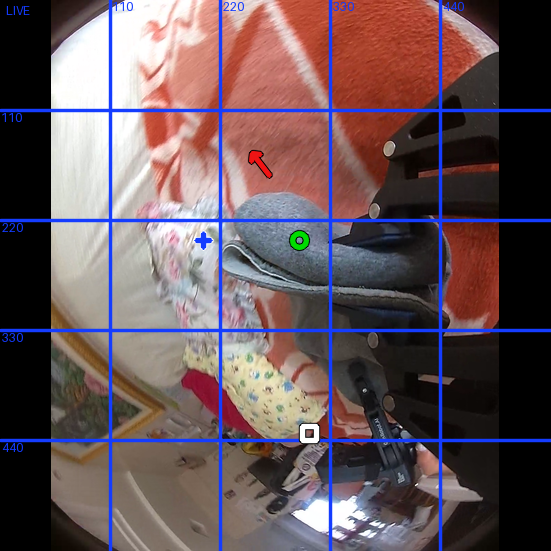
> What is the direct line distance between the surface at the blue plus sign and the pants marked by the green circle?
Around 14.6 inches.
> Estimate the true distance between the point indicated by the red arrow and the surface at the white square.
About 37.9 inches.
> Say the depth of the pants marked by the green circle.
The depth is 4.3 inches.
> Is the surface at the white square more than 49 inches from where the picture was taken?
no
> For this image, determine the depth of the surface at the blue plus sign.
That's 17.0 inches.
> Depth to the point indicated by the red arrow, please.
It's about 11.3 inches away.
